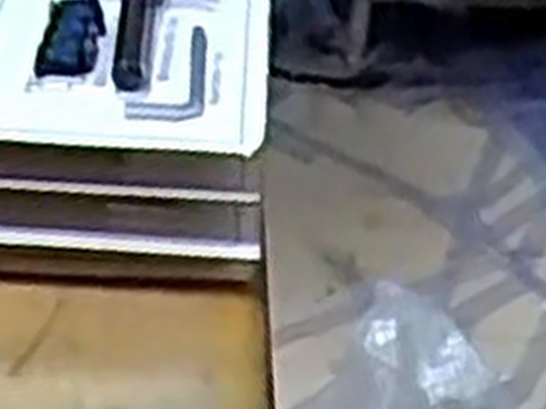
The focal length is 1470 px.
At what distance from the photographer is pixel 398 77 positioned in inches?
97.46

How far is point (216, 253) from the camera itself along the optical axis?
55.7cm

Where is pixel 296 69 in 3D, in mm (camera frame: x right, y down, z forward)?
(38, -215, 2365)

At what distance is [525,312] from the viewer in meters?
1.897

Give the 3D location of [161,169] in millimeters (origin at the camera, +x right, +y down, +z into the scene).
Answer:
(-40, -13, 536)

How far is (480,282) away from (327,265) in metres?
0.207

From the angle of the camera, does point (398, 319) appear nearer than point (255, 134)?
No

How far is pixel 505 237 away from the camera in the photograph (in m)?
2.047

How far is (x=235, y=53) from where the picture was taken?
1.991ft

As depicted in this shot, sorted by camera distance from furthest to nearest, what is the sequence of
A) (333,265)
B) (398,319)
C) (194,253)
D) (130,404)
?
(333,265)
(398,319)
(194,253)
(130,404)

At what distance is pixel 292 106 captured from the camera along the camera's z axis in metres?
2.323

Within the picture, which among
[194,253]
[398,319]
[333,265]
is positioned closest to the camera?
[194,253]

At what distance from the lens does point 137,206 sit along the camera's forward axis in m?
0.549

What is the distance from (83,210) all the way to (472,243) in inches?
61.92

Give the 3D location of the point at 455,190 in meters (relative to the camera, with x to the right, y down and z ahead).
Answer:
(0.277, -0.021, 2.227)

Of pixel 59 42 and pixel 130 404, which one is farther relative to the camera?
pixel 59 42

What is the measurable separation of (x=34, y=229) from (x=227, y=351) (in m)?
0.089

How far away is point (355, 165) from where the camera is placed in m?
2.272

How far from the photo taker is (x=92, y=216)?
0.551 meters

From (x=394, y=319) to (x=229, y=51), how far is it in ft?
3.203

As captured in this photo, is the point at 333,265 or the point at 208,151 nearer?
the point at 208,151

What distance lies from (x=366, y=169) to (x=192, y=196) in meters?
1.766

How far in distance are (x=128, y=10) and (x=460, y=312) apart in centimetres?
132.3
